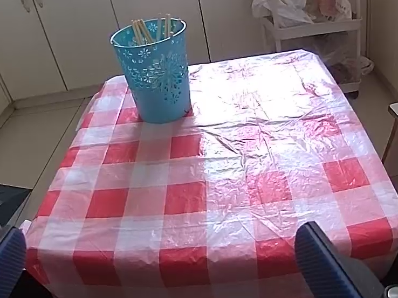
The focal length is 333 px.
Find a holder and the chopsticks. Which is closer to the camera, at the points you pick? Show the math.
Holder: pixel (156, 72), depth ≈ 52.4 cm
Chopsticks: pixel (139, 30), depth ≈ 59.1 cm
Comparison: 52.4 < 59.1
Closer to the camera: holder
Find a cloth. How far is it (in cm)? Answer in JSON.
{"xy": [213, 185], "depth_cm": 44.1}
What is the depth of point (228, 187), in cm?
43.2
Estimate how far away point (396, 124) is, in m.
0.703
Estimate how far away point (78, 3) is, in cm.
135.5
